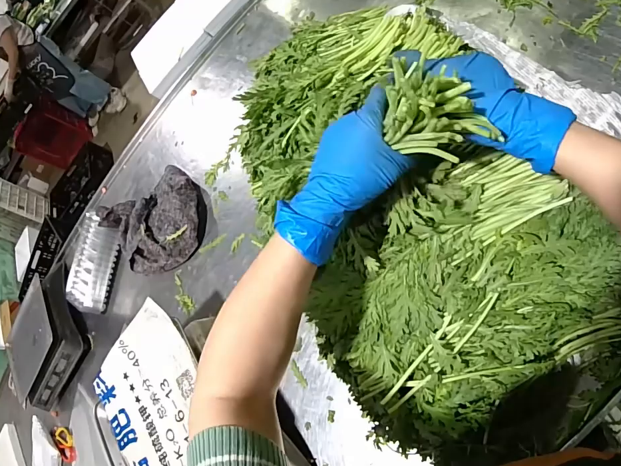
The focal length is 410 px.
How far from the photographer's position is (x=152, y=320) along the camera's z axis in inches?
24.03

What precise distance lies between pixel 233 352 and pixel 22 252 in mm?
3516

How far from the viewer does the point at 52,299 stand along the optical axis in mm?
925

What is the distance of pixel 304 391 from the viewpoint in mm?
589

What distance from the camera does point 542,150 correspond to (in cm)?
25.9

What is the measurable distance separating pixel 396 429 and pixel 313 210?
285mm

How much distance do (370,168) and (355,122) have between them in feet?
0.140

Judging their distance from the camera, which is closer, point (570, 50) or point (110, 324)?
point (570, 50)

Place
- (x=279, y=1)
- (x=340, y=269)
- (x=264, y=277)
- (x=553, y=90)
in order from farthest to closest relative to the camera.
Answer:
(x=279, y=1), (x=553, y=90), (x=340, y=269), (x=264, y=277)

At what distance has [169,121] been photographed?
96.1 centimetres

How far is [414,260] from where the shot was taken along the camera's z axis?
1.298 feet

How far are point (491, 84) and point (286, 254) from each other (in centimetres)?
21.1

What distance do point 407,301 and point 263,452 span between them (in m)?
0.214

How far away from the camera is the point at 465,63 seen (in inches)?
11.58

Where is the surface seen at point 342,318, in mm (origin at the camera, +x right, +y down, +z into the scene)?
(33, 90, 425)

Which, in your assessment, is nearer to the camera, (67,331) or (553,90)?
(553,90)

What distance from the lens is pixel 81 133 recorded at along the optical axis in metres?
2.726

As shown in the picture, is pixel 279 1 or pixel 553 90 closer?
pixel 553 90

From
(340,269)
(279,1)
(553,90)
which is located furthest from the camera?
(279,1)

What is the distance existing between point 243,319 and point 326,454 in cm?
35.8

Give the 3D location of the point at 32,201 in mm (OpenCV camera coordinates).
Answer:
(-2549, -225, 3093)

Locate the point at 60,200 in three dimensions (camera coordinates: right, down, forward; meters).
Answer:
(-1.887, -0.204, 2.659)

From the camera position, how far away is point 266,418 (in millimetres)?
302
